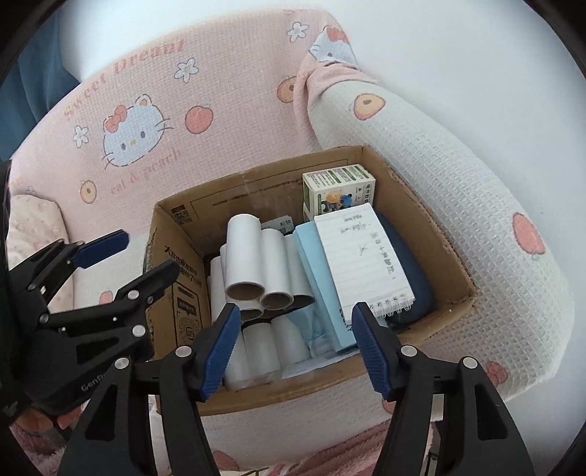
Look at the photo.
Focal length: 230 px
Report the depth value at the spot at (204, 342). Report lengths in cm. Roughly 8.2 centimetres.
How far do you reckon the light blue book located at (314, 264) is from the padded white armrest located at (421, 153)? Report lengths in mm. Around 169 millimetres, point to point.
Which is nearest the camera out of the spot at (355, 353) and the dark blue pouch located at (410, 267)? The nearer one is the spot at (355, 353).
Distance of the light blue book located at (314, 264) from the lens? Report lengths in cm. About 23.3 centimetres.
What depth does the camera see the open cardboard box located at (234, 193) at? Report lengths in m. I'd say 0.269 metres.
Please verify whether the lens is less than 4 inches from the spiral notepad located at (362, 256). no
